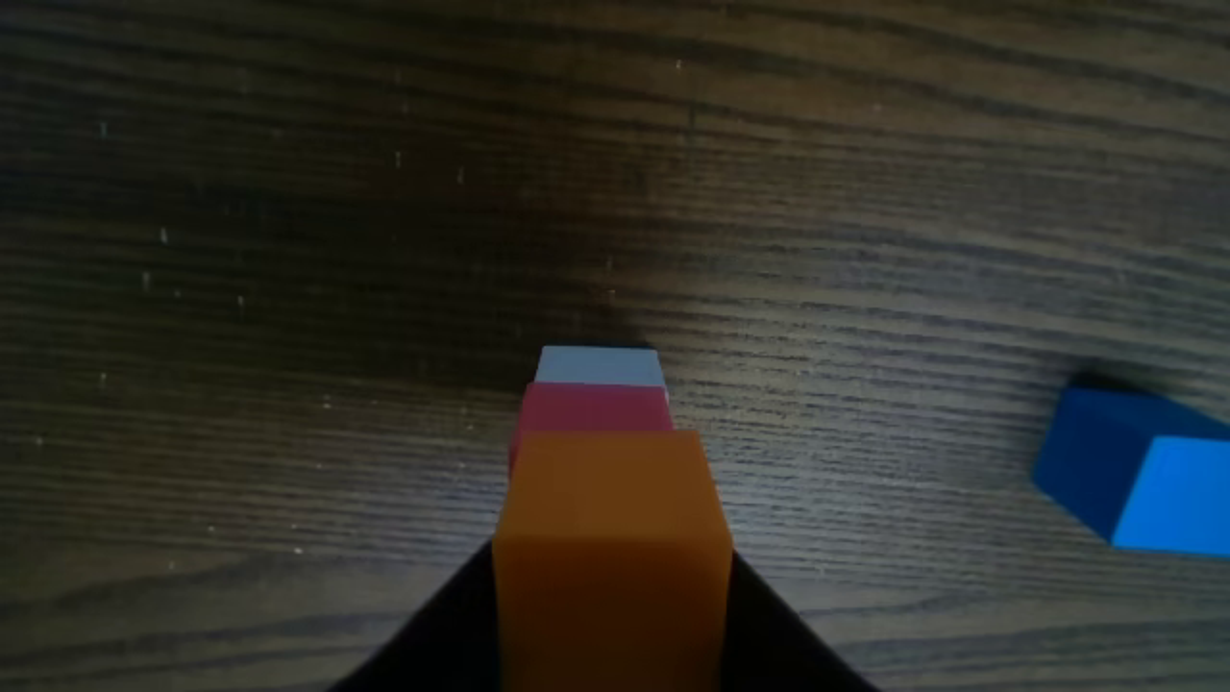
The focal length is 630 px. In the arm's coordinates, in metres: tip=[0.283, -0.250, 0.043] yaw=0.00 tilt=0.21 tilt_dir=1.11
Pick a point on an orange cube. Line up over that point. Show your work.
Orange cube: pixel (614, 558)
Spot straight below the gripper: (603, 578)
Gap right in the picture ≈ 0.000 m
Gap up in the picture ≈ 0.020 m
Picture right, in the arm's axes = (cos(yaw), sin(yaw)) = (cos(0.00), sin(0.00)) = (1.000, 0.000)
Picture up, in the arm's axes = (-sin(yaw), cos(yaw)) = (0.000, 1.000)
Move = gap right · picture right + gap up · picture up = 0.000 · (1.000, 0.000) + 0.020 · (0.000, 1.000) = (0.000, 0.020) m
Goal = tip + move = (0.283, -0.250) + (0.000, 0.020) = (0.283, -0.230) m
Distance to move = √(0.000² + 0.020²) = 0.02000 m
Already lined up (within 0.02 m)? 0.02000 ≥ 0.02, so no
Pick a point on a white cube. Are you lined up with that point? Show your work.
White cube: pixel (598, 366)
Spot straight below the gripper: (603, 578)
Gap right in the picture ≈ 0.000 m
Gap up in the picture ≈ 0.023 m
Picture right, in the arm's axes = (cos(yaw), sin(yaw)) = (cos(0.00), sin(0.00)) = (1.000, 0.000)
Picture up, in the arm's axes = (-sin(yaw), cos(yaw)) = (0.000, 1.000)
Move = gap right · picture right + gap up · picture up = 0.000 · (1.000, 0.000) + 0.023 · (0.000, 1.000) = (0.000, 0.023) m
Goal = tip + move = (0.283, -0.250) + (0.000, 0.023) = (0.283, -0.227) m
Distance to move = √(0.000² + 0.023²) = 0.023 m
Lined up (within 0.02 m)? 0.023 ≥ 0.02, so no
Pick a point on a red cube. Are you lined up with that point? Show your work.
Red cube: pixel (598, 408)
Spot straight below the gripper: (603, 578)
Gap right in the picture ≈ 0.000 m
Gap up in the picture ≈ 0.023 m
Picture right, in the arm's axes = (cos(yaw), sin(yaw)) = (cos(0.00), sin(0.00)) = (1.000, 0.000)
Picture up, in the arm's axes = (-sin(yaw), cos(yaw)) = (0.000, 1.000)
Move = gap right · picture right + gap up · picture up = 0.000 · (1.000, 0.000) + 0.023 · (0.000, 1.000) = (0.000, 0.023) m
Goal = tip + move = (0.283, -0.250) + (0.000, 0.023) = (0.283, -0.227) m
Distance to move = √(0.000² + 0.023²) = 0.023 m
Lined up (within 0.02 m)? 0.023 ≥ 0.02, so no
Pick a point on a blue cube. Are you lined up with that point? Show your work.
Blue cube: pixel (1138, 468)
Spot straight below the gripper: (603, 578)
Gap right in the picture ≈ 0.108 m
Gap up in the picture ≈ 0.003 m
Picture right, in the arm's axes = (cos(yaw), sin(yaw)) = (cos(0.00), sin(0.00)) = (1.000, 0.000)
Picture up, in the arm's axes = (-sin(yaw), cos(yaw)) = (0.000, 1.000)
Move = gap right · picture right + gap up · picture up = 0.108 · (1.000, 0.000) + 0.003 · (0.000, 1.000) = (0.108, 0.003) m
Goal = tip + move = (0.283, -0.250) + (0.108, 0.003) = (0.391, -0.247) m
Distance to move = √(0.108² + 0.003²) = 0.108 m
Lined up (within 0.02 m)? 0.108 ≥ 0.02, so no
